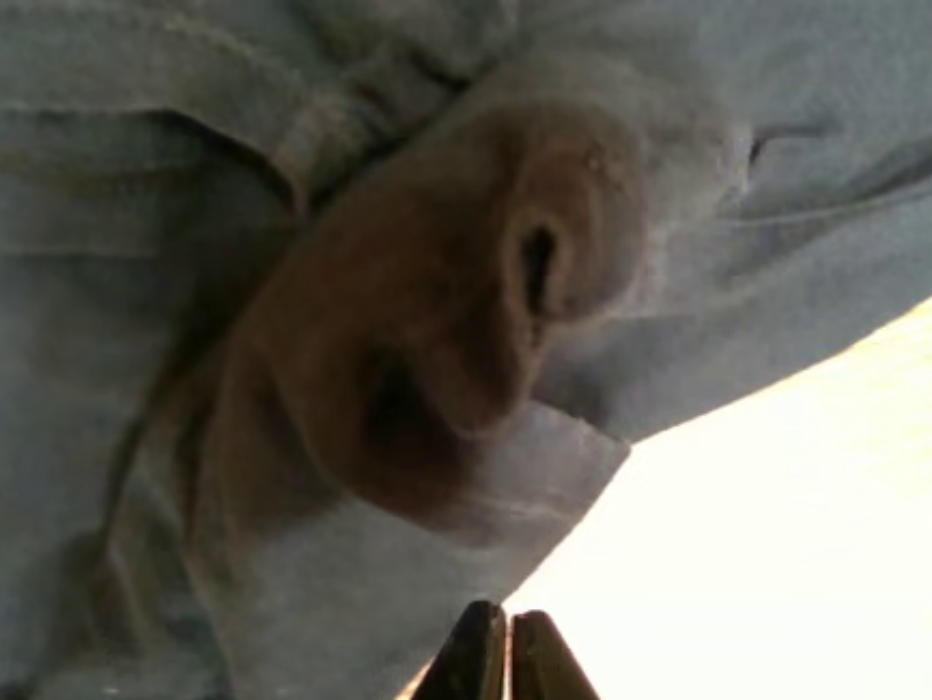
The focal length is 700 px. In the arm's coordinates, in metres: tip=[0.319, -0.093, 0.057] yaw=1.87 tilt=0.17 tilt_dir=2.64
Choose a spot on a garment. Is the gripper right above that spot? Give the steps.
Garment: at (125, 599)
Spot straight below the gripper: (473, 441)
Offset right in the image ≈ -0.077 m
Offset up in the image ≈ -0.032 m
Image right, in the arm's axes = (cos(yaw), sin(yaw)) = (cos(1.87), sin(1.87)) = (-0.295, 0.956)
Image up, in the arm's axes = (-sin(yaw), cos(yaw)) = (-0.956, -0.295)
Move = offset right × image right + offset up × image up = -0.077 × (-0.295, 0.956) + (-0.032) × (-0.956, -0.295) = (0.053, -0.064) m
Target = tip + move = (0.319, -0.093) + (0.053, -0.064) = (0.372, -0.157) m
Length of the move = √(0.053² + (-0.064)²) = 0.083 m
Lined up (within 0.02 m)? 0.083 ≥ 0.02, so no
